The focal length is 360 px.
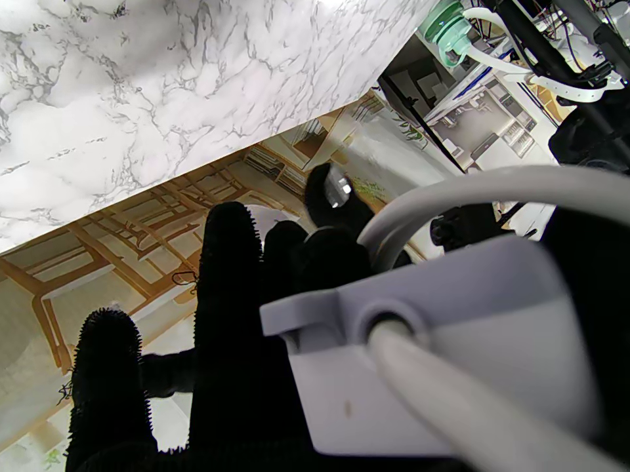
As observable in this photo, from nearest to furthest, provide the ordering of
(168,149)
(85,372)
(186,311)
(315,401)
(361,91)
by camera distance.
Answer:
1. (315,401)
2. (85,372)
3. (168,149)
4. (186,311)
5. (361,91)

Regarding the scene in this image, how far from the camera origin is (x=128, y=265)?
0.701 meters

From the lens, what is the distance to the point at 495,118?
107.76 inches

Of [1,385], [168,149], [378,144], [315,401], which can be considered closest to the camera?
[315,401]

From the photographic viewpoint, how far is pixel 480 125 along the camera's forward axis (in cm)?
262.4

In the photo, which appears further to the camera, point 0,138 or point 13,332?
point 13,332

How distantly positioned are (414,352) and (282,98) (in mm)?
571

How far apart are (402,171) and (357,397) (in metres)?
1.258

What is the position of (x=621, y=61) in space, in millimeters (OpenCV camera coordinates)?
(513, -292, 595)

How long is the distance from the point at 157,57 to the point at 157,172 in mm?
207

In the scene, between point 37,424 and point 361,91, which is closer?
point 37,424

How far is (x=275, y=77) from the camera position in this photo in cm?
49.9

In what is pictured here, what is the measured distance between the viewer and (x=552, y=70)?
0.753m

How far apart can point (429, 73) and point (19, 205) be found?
2.695 meters

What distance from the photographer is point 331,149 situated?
1254mm

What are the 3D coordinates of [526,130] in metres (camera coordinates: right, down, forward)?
(1.666, -0.833, 2.820)

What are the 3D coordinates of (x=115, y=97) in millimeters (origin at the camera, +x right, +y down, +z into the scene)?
(-181, -126, 326)

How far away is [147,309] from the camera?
0.657 m

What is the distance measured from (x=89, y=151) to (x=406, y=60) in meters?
2.461

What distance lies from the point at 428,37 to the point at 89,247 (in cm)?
79.8

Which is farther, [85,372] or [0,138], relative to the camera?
[0,138]

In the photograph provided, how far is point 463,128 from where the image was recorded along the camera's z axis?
2.535 m

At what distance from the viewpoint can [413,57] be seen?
244.0cm
